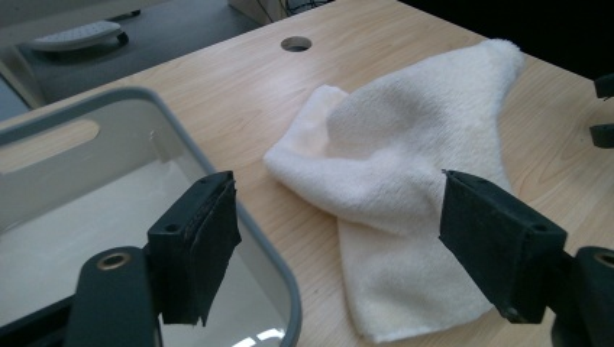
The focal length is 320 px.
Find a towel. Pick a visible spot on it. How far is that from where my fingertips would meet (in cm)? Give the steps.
Where the fingertips would meet: at (333, 194), depth ~ 11.4 cm
Towel: at (371, 140), depth ~ 24.8 cm
Forward = object depth - fingertip depth = 24.8 - 11.4 = 13.4 cm
Right of the fingertips ~ 4.1 cm
Down from the fingertips ~ -3.3 cm
Total distance = sqrt(forward**2 + right**2 + down**2) = sqrt(13.4**2 + 4.1**2 + (-3.3)**2) = 14.4 cm
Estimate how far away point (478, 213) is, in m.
0.083
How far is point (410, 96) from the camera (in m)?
0.212
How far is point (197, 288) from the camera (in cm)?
7.1
